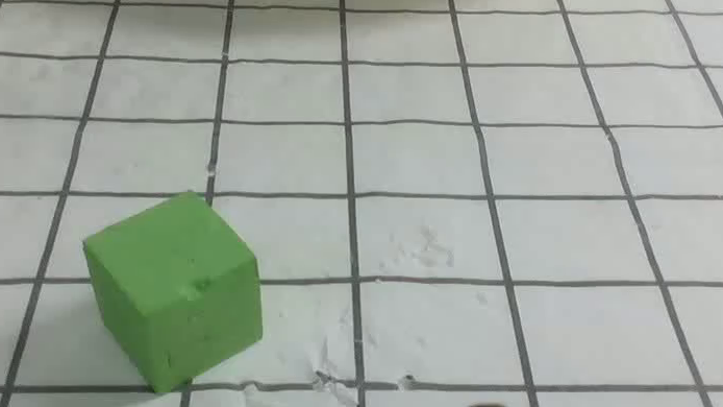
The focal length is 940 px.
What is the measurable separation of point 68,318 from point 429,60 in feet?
0.598

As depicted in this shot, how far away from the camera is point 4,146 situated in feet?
1.096

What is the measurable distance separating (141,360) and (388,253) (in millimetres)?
89

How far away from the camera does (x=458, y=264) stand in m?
0.303

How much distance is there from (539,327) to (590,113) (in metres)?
0.112

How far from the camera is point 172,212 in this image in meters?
0.262

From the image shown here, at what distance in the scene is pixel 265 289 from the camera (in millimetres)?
291

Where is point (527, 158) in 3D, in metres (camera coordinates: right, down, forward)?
(0.060, -0.016, 0.344)

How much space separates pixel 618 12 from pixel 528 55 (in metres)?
0.057

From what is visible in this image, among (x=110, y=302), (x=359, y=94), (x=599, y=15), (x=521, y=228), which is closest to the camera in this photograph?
(x=110, y=302)

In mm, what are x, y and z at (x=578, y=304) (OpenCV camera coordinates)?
(67, 31, 293)

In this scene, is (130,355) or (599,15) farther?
(599,15)

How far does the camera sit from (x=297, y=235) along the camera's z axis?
12.17 inches

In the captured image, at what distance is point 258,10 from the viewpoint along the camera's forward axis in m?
0.407

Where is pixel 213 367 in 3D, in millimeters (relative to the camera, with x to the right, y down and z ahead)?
(-42, 47, 268)

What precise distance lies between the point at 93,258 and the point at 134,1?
0.187 m

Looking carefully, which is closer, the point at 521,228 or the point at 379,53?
the point at 521,228

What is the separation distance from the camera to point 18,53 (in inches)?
14.77

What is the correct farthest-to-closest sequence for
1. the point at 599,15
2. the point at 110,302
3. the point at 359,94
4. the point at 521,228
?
1. the point at 599,15
2. the point at 359,94
3. the point at 521,228
4. the point at 110,302

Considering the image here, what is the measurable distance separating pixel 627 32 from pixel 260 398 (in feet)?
0.786

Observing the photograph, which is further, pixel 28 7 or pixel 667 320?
pixel 28 7

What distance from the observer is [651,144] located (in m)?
0.352

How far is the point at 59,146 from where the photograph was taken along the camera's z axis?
1.101ft
